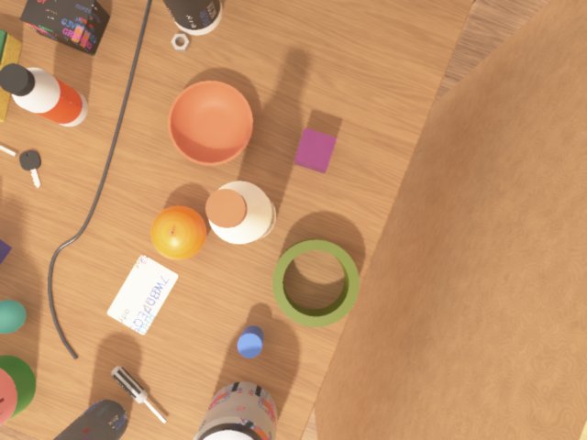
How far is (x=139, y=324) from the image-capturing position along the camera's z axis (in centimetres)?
58.2

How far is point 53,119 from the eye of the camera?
1.798 ft

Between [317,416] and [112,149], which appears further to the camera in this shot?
[317,416]

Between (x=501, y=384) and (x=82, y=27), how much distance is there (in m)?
0.57

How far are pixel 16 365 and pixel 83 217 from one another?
0.19 metres

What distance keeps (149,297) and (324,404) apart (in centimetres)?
55.9

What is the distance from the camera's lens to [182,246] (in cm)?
53.0

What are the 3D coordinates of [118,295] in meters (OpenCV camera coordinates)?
(-0.217, 0.094, 0.582)

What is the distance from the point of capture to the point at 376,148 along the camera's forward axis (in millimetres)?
587

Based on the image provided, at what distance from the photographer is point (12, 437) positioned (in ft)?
3.92

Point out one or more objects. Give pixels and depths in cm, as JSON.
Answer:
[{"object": "bowl", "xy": [210, 123], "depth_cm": 58.3}, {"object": "card", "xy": [142, 294], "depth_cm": 58.2}, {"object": "cylinder", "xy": [250, 342], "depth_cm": 53.9}]

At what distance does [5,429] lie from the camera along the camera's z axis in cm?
119.5

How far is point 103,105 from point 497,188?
48.6 centimetres

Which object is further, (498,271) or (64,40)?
(64,40)

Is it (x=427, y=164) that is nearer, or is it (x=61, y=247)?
(x=61, y=247)

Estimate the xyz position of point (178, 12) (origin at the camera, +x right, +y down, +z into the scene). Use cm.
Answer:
(-13.0, -23.5, 52.9)

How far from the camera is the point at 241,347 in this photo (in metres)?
0.54

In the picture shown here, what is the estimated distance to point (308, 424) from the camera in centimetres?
119.6
